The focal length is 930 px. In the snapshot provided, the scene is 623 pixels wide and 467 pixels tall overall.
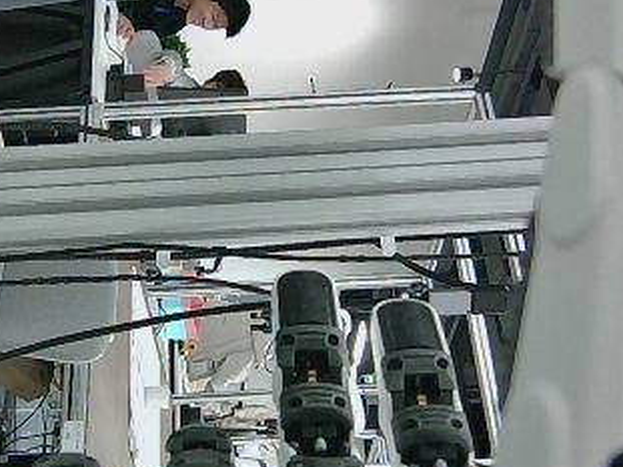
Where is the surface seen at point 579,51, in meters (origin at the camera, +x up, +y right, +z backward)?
(0.016, 0.023, -0.082)

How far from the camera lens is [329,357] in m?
0.22

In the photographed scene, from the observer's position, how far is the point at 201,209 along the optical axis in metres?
0.53

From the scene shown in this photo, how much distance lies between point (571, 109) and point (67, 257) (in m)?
0.51

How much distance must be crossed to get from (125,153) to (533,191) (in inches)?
9.49

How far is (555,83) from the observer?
3.39 inches

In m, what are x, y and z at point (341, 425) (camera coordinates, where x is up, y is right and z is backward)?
(-0.043, 0.007, -0.209)

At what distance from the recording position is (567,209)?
79 millimetres

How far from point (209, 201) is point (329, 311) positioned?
0.31m

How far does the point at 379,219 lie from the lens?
55.5cm

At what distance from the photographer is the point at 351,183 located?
55.0 cm

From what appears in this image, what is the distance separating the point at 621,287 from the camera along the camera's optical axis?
0.07 meters

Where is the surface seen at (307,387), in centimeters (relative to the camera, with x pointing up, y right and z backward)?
(-3.5, -0.1, -21.3)

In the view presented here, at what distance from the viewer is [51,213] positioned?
0.53 meters

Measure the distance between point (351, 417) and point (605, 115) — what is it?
0.15 m

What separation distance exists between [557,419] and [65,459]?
0.17m

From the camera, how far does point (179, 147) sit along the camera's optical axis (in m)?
0.55
